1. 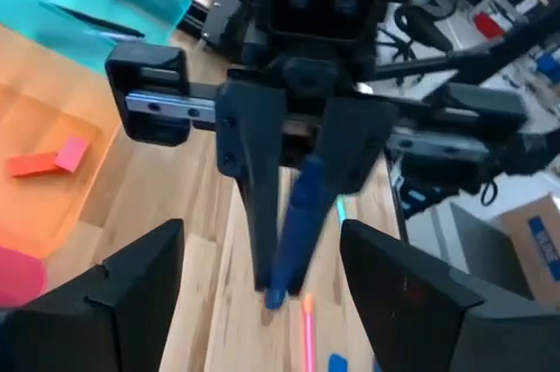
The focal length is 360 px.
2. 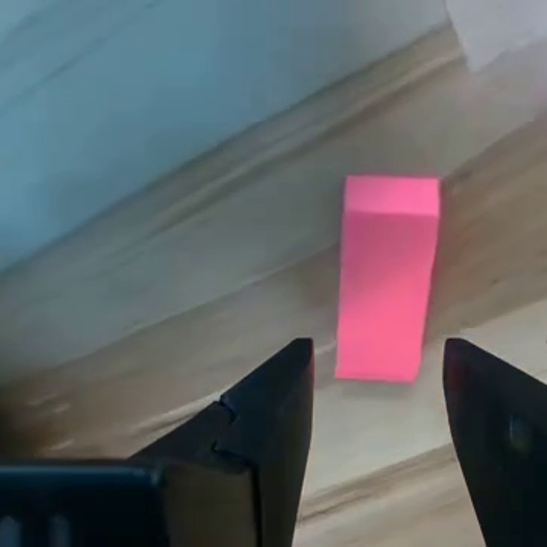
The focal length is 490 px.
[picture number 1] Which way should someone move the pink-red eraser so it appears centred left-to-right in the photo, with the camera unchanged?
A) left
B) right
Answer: B
